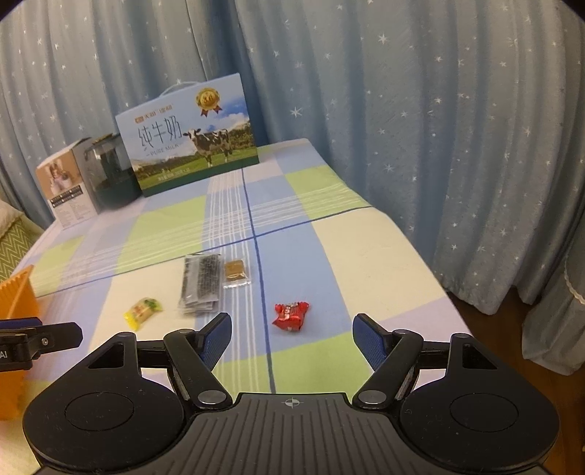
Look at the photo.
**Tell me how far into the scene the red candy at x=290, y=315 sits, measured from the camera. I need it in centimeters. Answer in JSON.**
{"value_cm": 22.9}

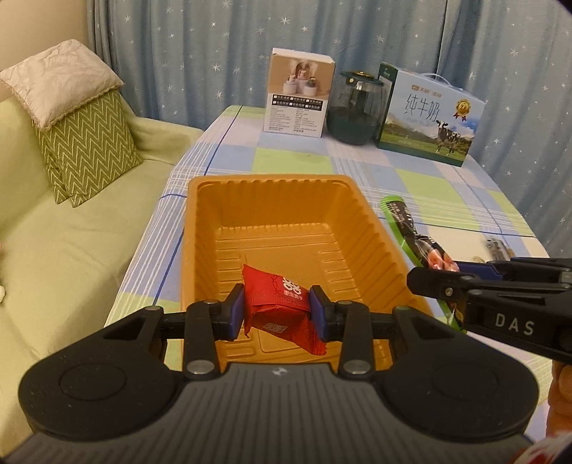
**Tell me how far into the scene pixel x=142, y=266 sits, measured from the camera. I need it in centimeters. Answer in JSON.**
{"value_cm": 28.6}

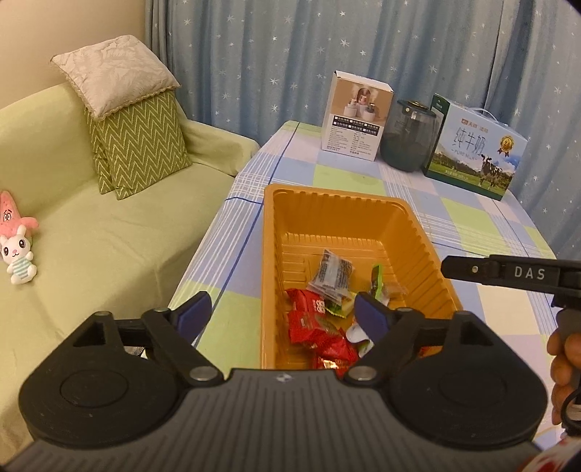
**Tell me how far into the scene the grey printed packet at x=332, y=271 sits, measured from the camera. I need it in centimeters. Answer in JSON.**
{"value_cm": 30.2}

